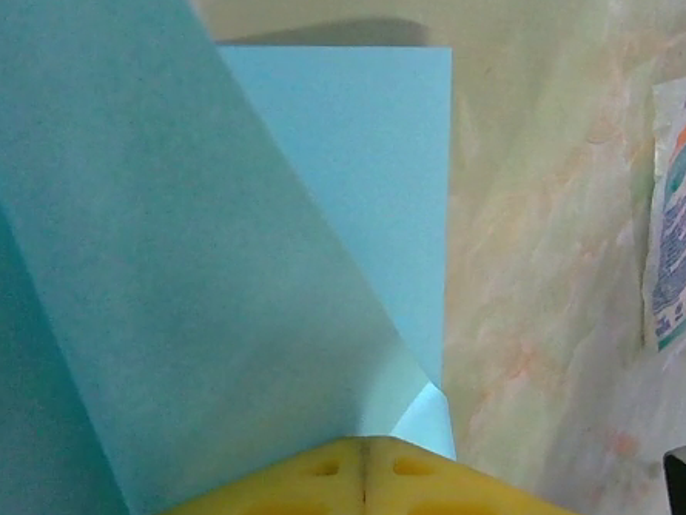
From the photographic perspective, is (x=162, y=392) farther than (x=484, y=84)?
No

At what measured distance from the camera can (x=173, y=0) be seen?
61mm

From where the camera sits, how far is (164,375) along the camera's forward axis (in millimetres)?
66

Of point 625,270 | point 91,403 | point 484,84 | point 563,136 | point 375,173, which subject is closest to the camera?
point 91,403

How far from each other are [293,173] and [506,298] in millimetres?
78

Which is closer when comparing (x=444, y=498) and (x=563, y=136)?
(x=444, y=498)

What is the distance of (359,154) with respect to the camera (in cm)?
8.7

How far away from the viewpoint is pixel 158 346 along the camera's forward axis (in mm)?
65

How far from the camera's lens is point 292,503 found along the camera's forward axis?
7.2 cm

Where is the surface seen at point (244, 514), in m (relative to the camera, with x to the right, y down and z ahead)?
(-0.011, 0.029, 0.070)

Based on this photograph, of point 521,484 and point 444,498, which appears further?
point 521,484

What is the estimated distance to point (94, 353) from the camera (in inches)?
2.42

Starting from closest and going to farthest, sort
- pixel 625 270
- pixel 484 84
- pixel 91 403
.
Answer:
1. pixel 91 403
2. pixel 484 84
3. pixel 625 270

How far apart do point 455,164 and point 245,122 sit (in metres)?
0.053

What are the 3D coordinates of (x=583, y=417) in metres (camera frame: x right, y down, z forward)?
(0.080, 0.053, 0.199)

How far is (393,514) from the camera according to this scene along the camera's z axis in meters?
0.068

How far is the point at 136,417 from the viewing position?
65 mm

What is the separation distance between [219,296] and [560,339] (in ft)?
0.418

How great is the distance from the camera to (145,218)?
0.203 feet

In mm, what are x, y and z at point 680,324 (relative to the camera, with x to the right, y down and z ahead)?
(142, 28, 250)

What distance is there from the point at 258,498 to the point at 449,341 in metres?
0.059

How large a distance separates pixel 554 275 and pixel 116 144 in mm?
127
